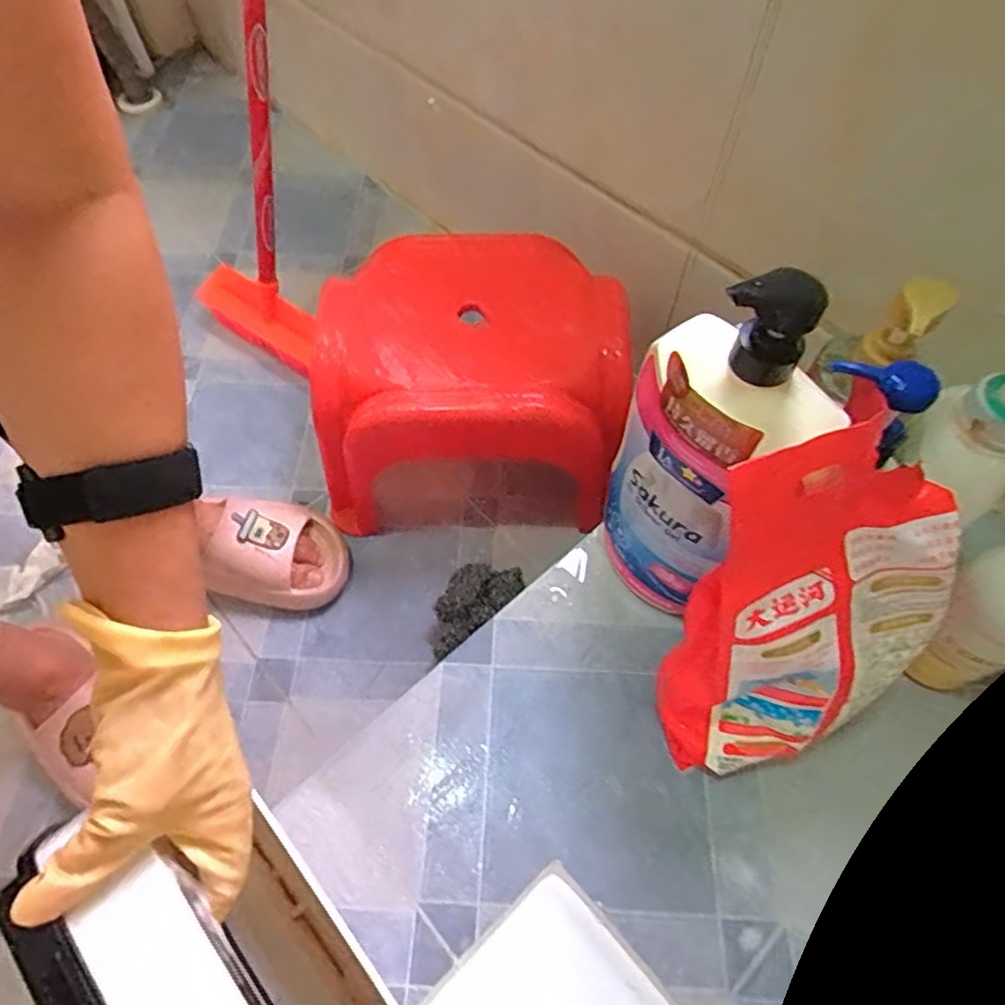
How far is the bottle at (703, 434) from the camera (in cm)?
45.2
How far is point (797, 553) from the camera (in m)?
0.358
